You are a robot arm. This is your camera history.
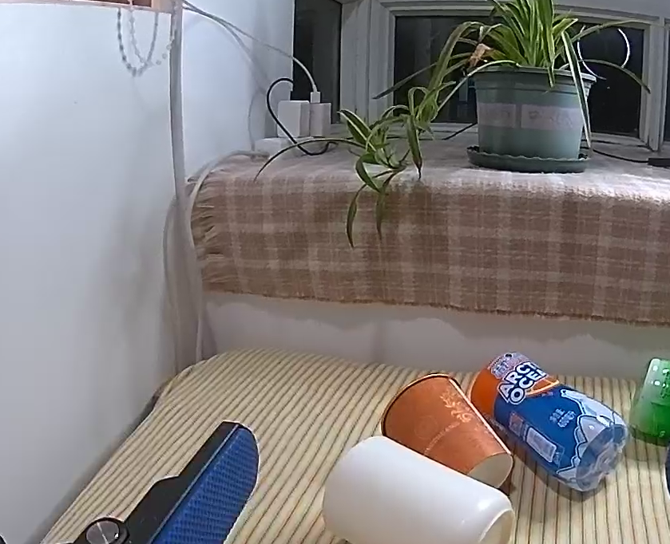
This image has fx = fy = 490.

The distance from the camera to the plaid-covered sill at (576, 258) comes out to 427 mm.
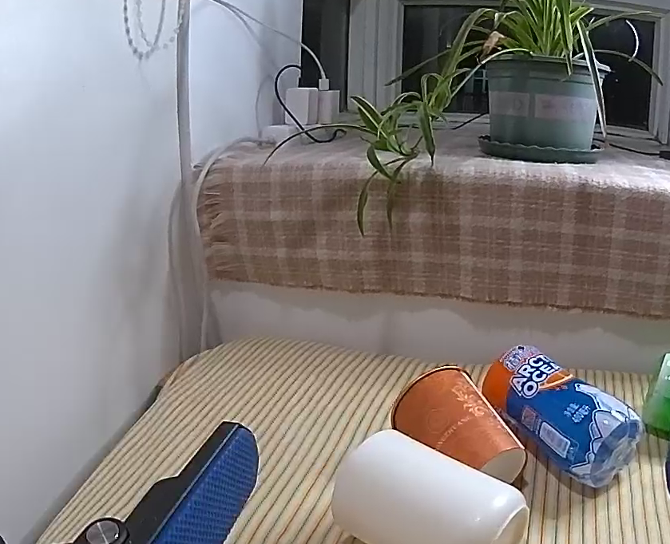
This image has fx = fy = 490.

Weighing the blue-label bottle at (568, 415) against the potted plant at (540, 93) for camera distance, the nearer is the blue-label bottle.
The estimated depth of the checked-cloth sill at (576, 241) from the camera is 418 mm.
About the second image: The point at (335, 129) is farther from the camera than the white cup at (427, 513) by 507 mm.
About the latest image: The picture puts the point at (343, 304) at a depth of 533 mm.
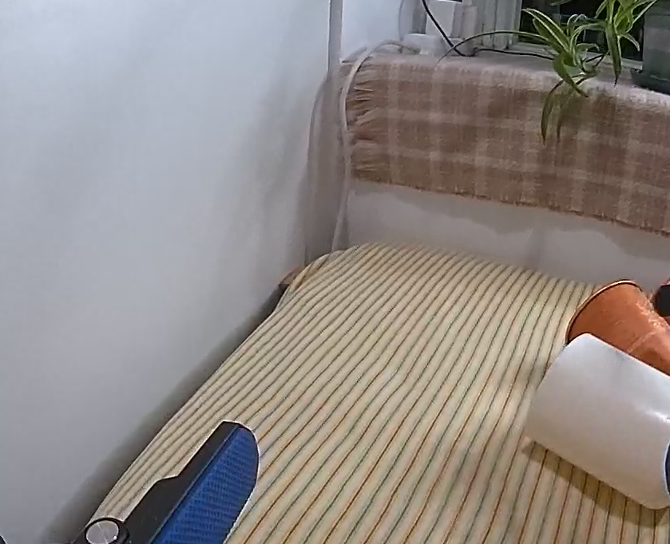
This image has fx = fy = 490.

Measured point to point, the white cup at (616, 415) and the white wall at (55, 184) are 347 mm apart.
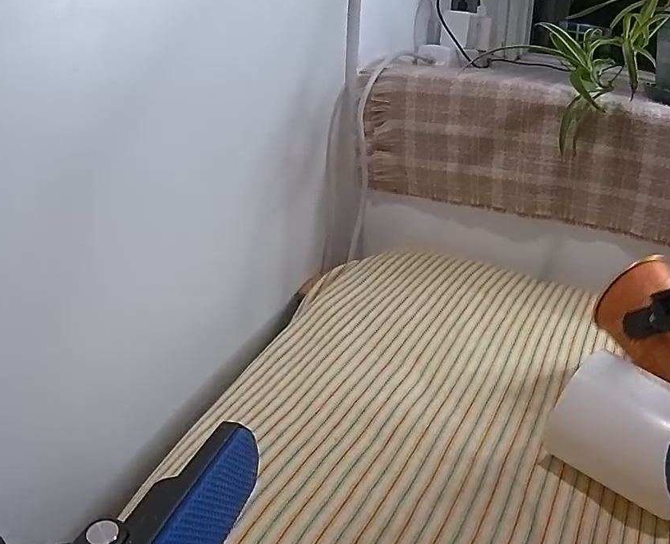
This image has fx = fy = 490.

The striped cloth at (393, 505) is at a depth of 253 mm.
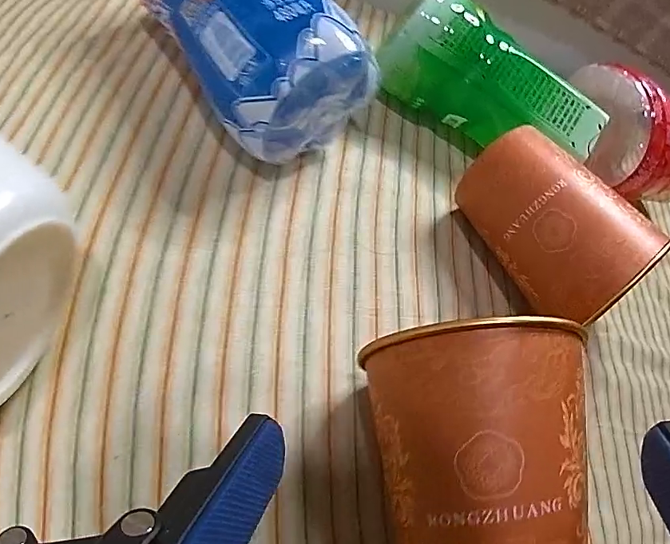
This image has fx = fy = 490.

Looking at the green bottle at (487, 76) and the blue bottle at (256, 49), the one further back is the green bottle.
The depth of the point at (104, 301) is 154 mm.
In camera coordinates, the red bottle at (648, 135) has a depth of 220 mm.
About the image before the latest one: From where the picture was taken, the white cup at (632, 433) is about 211 mm away.
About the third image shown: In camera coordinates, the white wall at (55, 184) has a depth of 268 mm.
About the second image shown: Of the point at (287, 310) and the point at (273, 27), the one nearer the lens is the point at (287, 310).
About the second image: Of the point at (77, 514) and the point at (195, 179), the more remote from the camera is the point at (195, 179).
